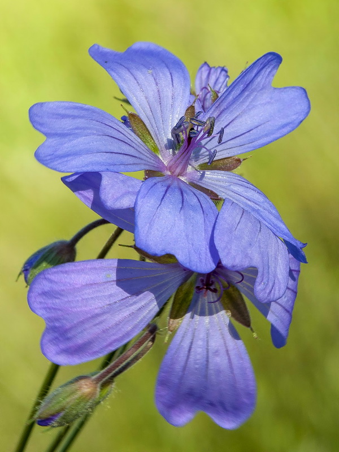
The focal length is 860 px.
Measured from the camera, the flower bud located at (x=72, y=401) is 5in away.
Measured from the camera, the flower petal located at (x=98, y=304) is 4in away.
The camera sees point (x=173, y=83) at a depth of 5in.
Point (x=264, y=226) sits 4in from the camera.
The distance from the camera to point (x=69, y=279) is 4in.
